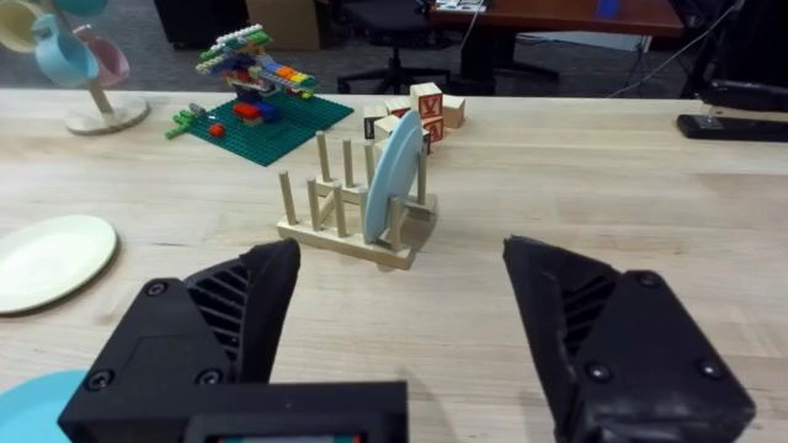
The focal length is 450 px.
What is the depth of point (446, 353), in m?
0.323
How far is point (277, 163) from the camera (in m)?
0.514
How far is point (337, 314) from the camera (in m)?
0.351
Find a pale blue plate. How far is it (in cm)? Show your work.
Location: (398, 165)
Opposite edges: (370, 237), (418, 114)
Apparent span = √((418 - 370)² + (237 - 114)²) = 132 px
Real span ≈ 10.5 cm
Depth = focal length · real span / apparent span = 450 · 10.5 / 132 = 35.8 cm
